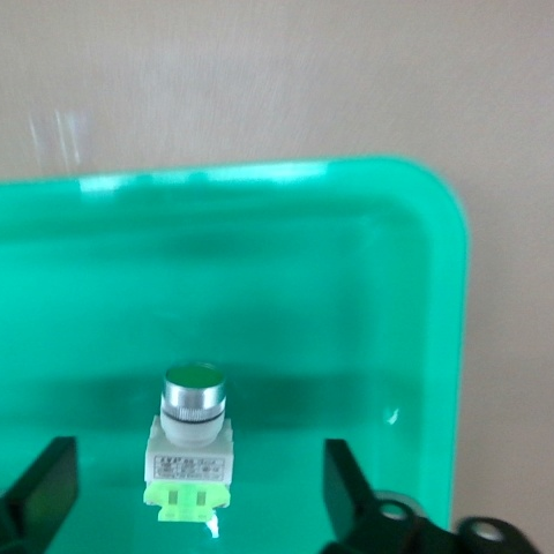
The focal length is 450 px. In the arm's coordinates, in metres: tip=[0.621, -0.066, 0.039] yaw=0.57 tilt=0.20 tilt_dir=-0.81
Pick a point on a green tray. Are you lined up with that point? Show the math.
Green tray: at (27, 311)
Going straight down, the gripper lands at: (202, 422)
Offset right in the picture ~ -0.075 m
Offset up in the picture ~ 0.041 m
Picture right, in the arm's axes = (cos(yaw), sin(yaw)) = (cos(0.57), sin(0.57)) = (0.842, 0.540)
Picture up, in the arm's axes = (-sin(yaw), cos(yaw)) = (-0.540, 0.842)
Move = offset right * picture right + offset up * picture up = -0.075 * (0.842, 0.540) + 0.041 * (-0.540, 0.842) = (-0.085, -0.006) m
Goal = tip + move = (0.621, -0.066) + (-0.085, -0.006) = (0.536, -0.072) m
Length of the move = sqrt((-0.085)**2 + (-0.006)**2) = 0.085 m
Lined up (within 0.02 m)? 0.085 >= 0.02, so no
